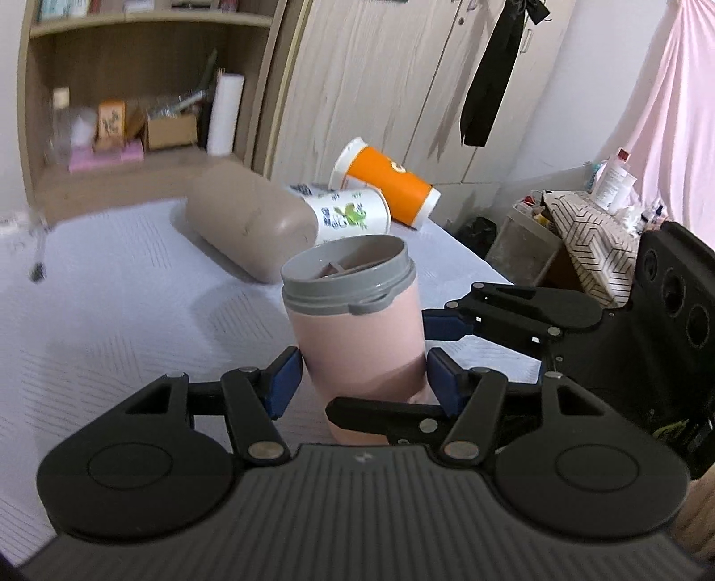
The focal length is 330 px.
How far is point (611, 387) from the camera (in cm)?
11.1
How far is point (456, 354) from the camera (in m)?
0.28
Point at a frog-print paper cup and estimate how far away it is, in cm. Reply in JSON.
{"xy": [348, 215], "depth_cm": 31.0}
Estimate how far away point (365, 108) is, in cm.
66.5
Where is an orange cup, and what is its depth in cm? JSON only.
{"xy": [389, 178], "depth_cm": 40.9}
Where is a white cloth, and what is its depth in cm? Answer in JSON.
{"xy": [111, 313], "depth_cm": 19.6}
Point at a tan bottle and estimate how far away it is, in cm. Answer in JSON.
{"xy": [250, 219], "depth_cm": 23.5}
